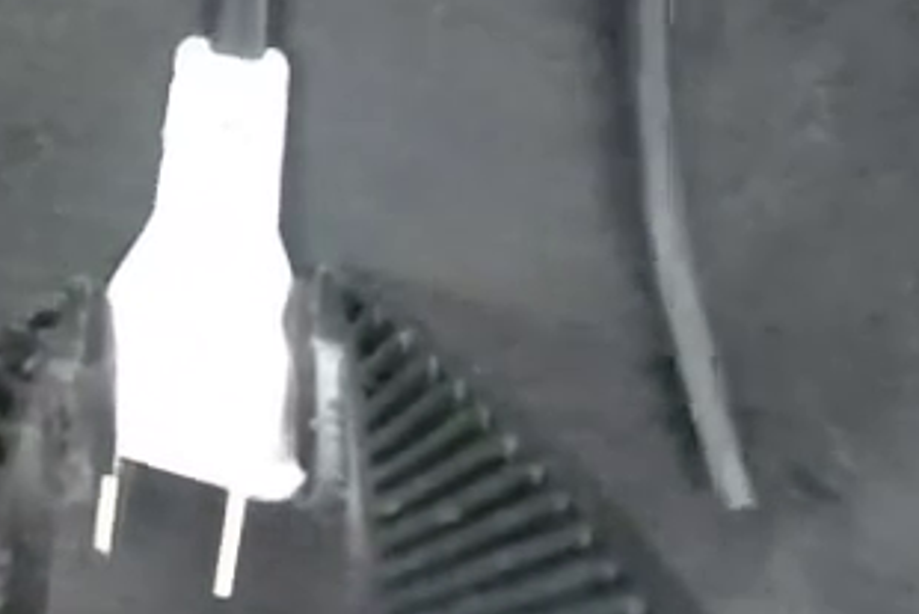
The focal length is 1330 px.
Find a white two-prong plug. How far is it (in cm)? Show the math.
Location: (200, 292)
Edge pixels: (110, 312), (284, 321)
Size in the image = √((284 − 110)² + (321 − 312)²) = 174 px
Actual size ≈ 1.6 cm
Distance = focal length × actual size / size in the image = 1330 × 1.6 / 174 = 12.2 cm
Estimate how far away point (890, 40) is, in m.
0.108
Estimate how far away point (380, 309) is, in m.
0.118
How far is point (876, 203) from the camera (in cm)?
11.6
